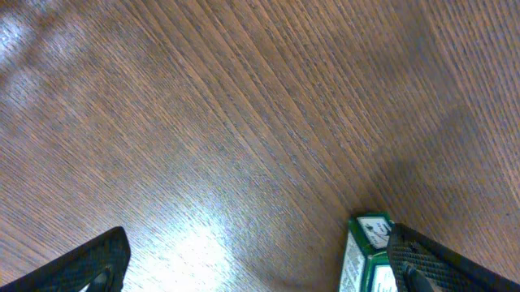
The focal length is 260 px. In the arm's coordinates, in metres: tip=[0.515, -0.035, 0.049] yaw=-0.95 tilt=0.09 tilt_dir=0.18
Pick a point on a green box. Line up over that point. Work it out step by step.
Green box: pixel (367, 275)
Where the gripper would land: (255, 171)
Gap right in the picture ≈ 0.056 m
Gap up in the picture ≈ -0.042 m
Picture right, in the arm's axes = (cos(yaw), sin(yaw)) = (cos(-0.95), sin(-0.95)) = (0.582, -0.813)
Picture up, in the arm's axes = (-sin(yaw), cos(yaw)) = (0.813, 0.582)
Move = gap right · picture right + gap up · picture up = 0.056 · (0.582, -0.813) + (-0.042) · (0.813, 0.582) = (-0.002, -0.070) m
New position = tip + move = (0.515, -0.035) + (-0.002, -0.070) = (0.513, -0.105) m
Length of the move = √((-0.002)² + (-0.070)²) = 0.070 m
Lined up to begin with (within 0.02 m)? 0.070 ≥ 0.02, so no
